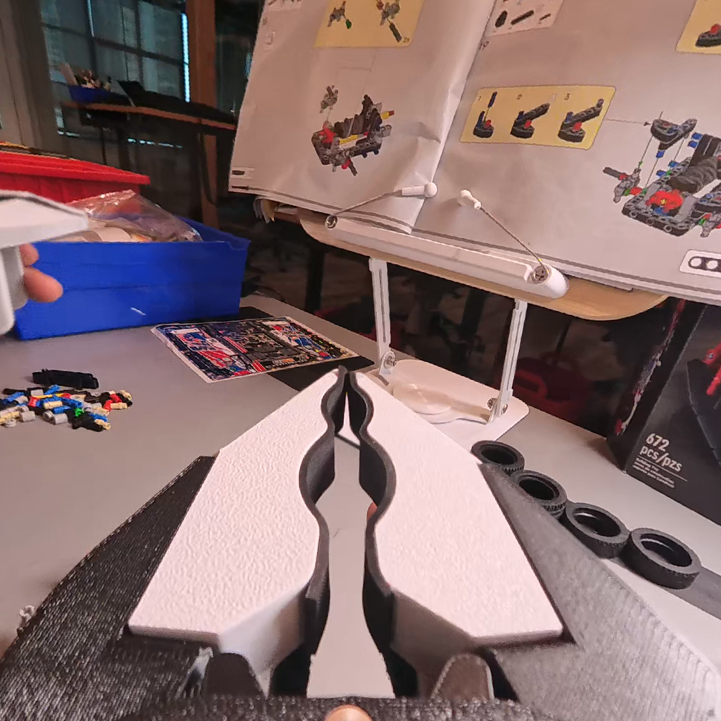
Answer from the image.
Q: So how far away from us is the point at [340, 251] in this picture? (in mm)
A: About 2241 millimetres
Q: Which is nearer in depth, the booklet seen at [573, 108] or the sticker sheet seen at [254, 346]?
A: The booklet
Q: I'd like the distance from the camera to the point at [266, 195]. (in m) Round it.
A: About 0.46 metres
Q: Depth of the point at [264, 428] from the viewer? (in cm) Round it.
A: About 10 centimetres
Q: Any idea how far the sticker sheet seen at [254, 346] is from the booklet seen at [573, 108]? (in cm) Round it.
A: About 39 centimetres
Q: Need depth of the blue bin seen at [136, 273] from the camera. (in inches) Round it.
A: About 21 inches
